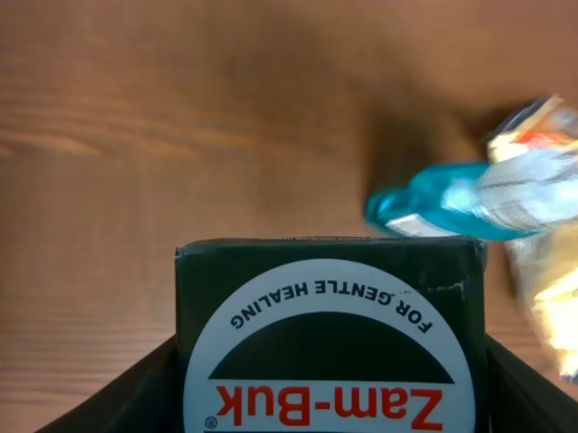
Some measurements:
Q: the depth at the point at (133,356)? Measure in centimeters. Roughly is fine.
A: 29 centimeters
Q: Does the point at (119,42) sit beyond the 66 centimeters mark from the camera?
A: no
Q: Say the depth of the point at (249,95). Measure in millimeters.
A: 319 millimeters
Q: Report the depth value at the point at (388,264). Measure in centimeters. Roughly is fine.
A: 7 centimeters
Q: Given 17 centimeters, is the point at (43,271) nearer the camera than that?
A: no
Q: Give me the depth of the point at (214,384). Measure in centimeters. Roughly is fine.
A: 7 centimeters
